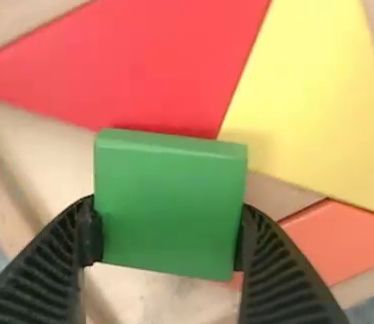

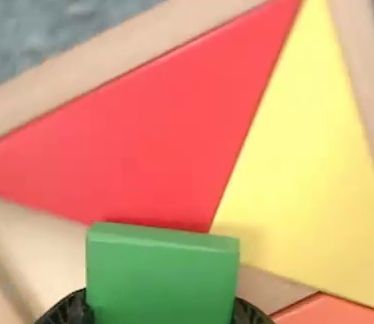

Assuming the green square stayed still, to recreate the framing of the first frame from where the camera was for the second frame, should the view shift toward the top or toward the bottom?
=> toward the bottom
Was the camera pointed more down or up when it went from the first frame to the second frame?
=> up
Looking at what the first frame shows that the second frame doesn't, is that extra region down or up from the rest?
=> down
